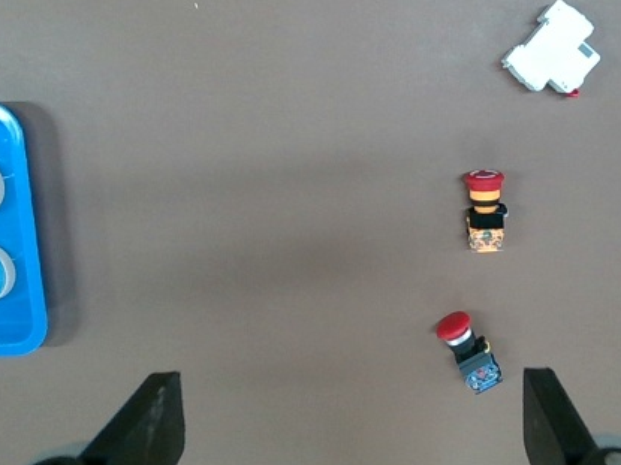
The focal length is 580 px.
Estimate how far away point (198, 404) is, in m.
0.63
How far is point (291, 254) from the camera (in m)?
0.60
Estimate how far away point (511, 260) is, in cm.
59.6
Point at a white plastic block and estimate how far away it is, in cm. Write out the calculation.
Position in the image: (555, 59)
Endpoints: (529, 87), (586, 20)
Apparent size = √((586 - 529)² + (87 - 20)²) = 88 px
Actual size ≈ 7.9 cm
Depth = focal length · actual size / apparent size = 580 · 7.9 / 88 = 52.1 cm
